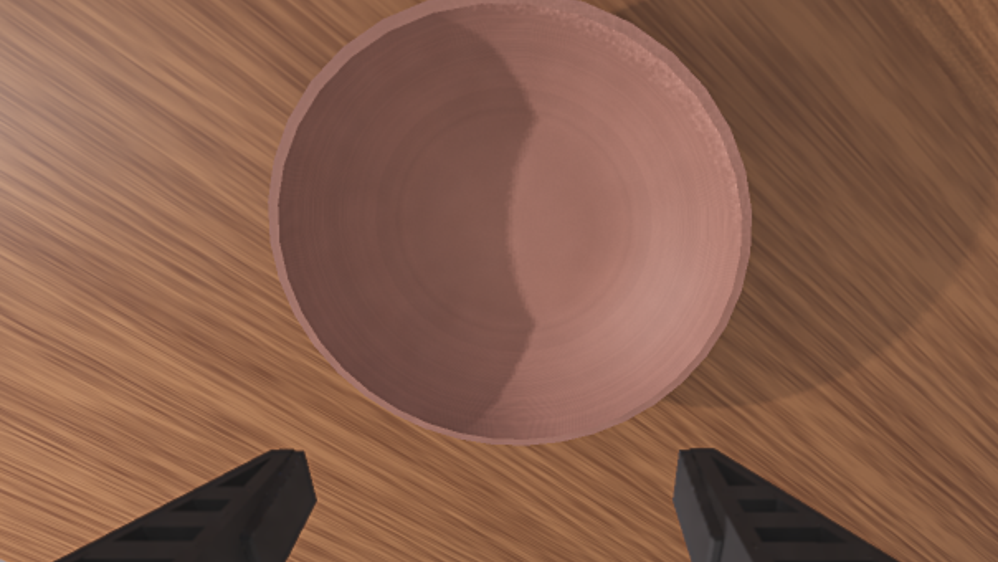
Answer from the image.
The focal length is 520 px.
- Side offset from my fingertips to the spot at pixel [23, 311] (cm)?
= left: 21.4
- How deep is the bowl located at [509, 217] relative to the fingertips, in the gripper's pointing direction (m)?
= 0.113
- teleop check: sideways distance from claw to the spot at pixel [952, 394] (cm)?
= right: 19.3
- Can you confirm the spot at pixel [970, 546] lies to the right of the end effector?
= yep
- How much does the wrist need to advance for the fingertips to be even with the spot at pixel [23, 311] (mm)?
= 122
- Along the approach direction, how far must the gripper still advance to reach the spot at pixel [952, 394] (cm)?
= 12.0
